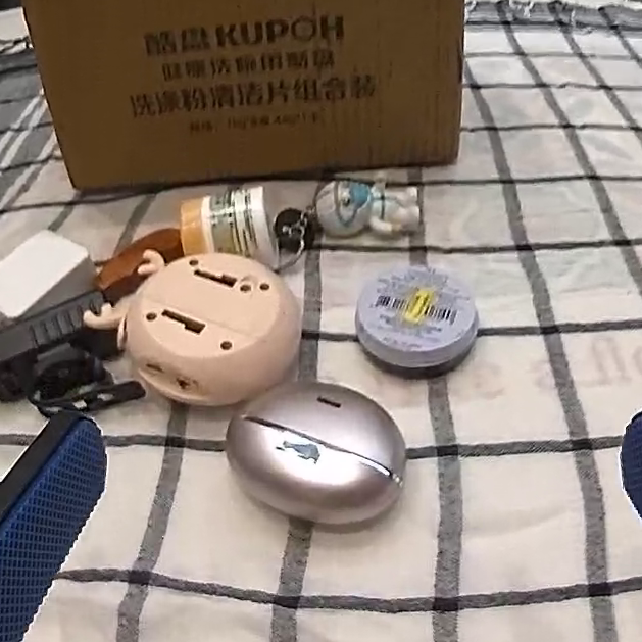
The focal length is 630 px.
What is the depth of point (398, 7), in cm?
29.8
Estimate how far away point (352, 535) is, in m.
0.20
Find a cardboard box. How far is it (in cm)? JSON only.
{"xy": [287, 27], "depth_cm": 30.1}
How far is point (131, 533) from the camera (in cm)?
19.6
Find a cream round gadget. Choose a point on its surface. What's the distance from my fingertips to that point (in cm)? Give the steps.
Where the fingertips would meet: pixel (366, 407), depth ≈ 12.9 cm
Cream round gadget: pixel (212, 326), depth ≈ 23.1 cm
Forward = object depth − fingertip depth = 23.1 − 12.9 = 10.2 cm
Right of the fingertips ≈ -5.7 cm
Down from the fingertips ≈ -0.2 cm
Straight-line distance = √(forward² + right² + down²) = √(10.2² + (-5.7)² + (-0.2)²) = 11.7 cm
